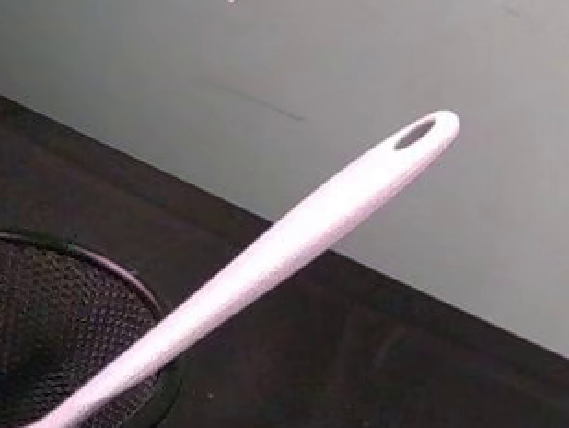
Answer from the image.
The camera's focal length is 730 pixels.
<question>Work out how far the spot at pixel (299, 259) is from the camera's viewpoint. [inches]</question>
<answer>6.7in.</answer>
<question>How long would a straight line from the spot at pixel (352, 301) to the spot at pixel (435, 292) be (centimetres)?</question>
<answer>38.4cm.</answer>
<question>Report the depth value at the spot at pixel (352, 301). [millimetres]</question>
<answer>403mm.</answer>
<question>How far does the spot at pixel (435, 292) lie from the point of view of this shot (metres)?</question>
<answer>0.765m.</answer>
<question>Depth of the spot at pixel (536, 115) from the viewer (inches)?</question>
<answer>26.0in.</answer>
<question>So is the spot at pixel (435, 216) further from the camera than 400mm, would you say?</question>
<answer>Yes.</answer>
